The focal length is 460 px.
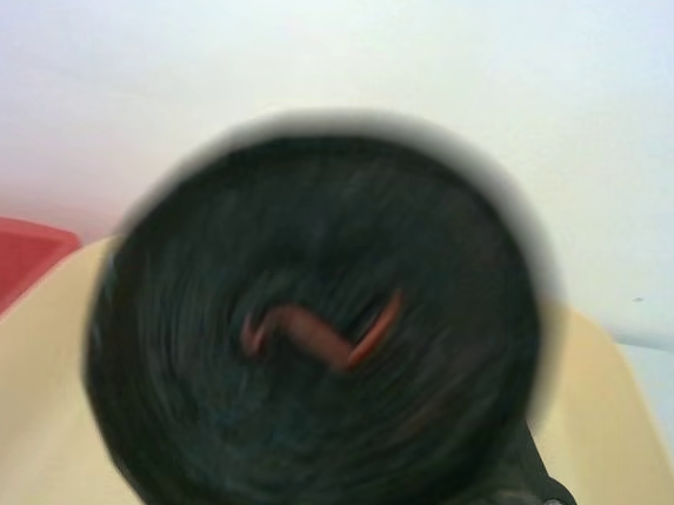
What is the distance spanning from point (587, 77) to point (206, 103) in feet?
0.709

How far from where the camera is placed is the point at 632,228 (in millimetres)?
257

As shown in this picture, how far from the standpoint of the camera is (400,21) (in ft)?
0.747

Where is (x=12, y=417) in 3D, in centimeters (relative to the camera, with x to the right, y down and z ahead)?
(-16.4, 8.3, 23.4)

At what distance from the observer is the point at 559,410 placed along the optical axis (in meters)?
0.258

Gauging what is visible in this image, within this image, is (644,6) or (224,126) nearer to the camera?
(644,6)

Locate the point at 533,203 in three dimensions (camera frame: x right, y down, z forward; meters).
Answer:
(0.115, -0.029, 0.268)

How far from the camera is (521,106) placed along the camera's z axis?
23.6 cm

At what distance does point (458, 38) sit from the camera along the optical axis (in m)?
0.224

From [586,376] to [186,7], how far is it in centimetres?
30.9

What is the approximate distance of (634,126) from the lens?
22.4 centimetres

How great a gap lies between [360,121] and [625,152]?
5.55 inches

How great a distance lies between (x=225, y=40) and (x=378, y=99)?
0.094m

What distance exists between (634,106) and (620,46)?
0.031 metres

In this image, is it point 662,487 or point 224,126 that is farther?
point 224,126

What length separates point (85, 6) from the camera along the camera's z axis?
0.885ft

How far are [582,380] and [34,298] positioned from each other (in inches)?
11.94

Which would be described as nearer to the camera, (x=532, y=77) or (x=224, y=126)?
(x=532, y=77)

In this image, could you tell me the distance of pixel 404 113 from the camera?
10.21 inches

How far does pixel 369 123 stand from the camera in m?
0.268

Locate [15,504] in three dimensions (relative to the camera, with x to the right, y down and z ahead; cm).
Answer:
(-15.5, 12.1, 22.4)
